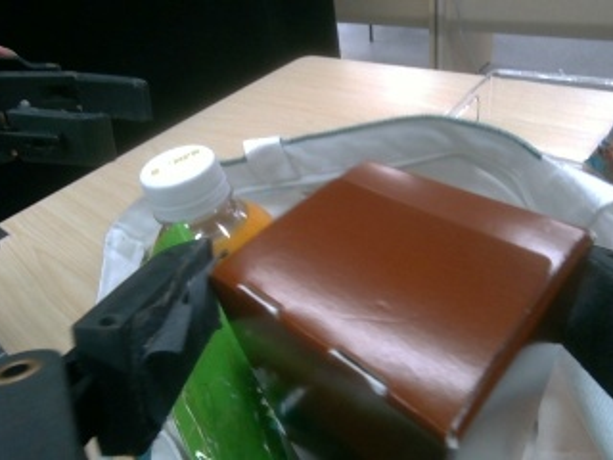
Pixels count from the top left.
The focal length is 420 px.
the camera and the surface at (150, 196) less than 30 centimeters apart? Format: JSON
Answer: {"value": true}
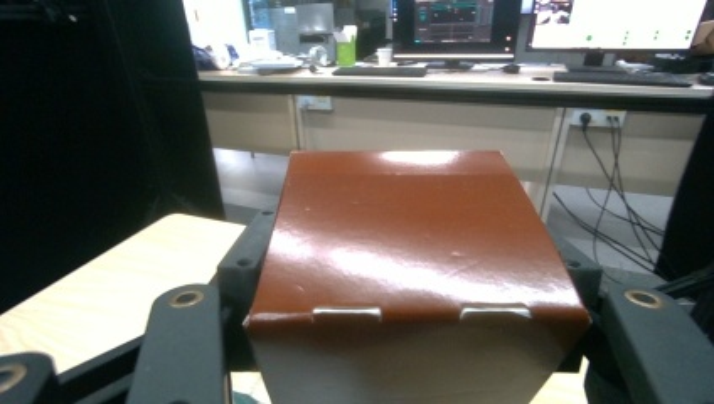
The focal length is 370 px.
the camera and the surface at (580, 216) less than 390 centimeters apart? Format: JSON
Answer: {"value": true}
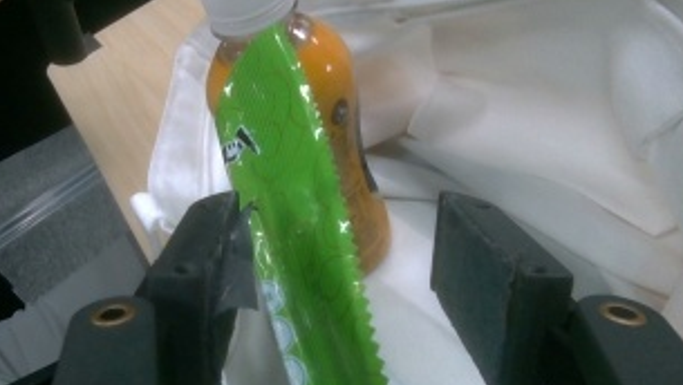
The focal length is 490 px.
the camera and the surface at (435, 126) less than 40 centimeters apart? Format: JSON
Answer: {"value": true}
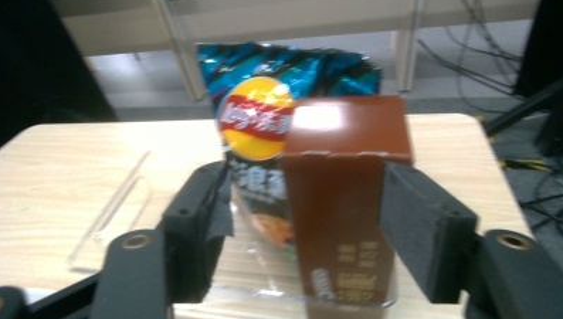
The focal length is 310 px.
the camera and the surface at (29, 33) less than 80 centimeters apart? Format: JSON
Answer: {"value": false}
